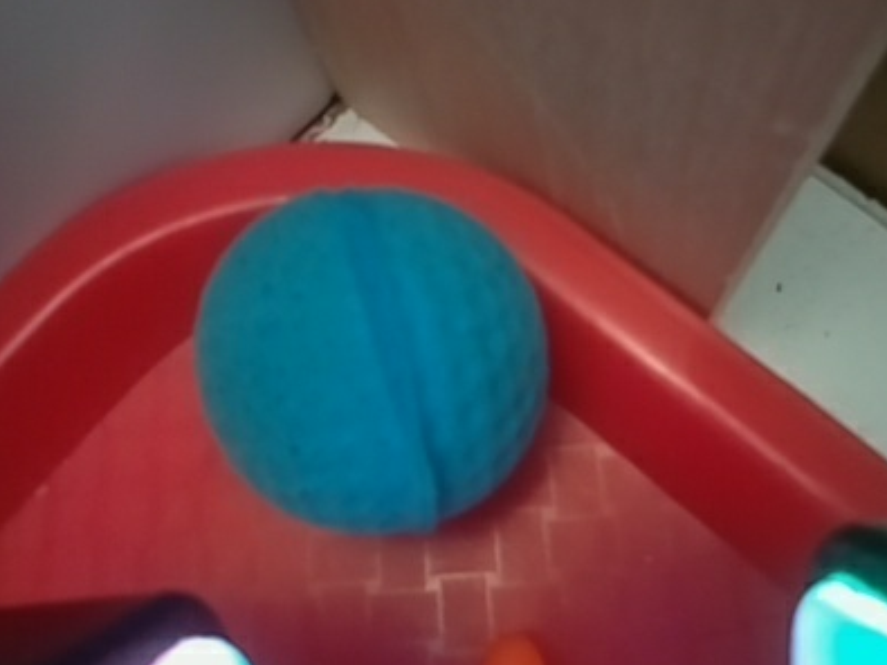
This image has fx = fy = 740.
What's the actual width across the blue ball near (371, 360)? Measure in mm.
36 millimeters
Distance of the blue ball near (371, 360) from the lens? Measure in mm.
68 millimeters
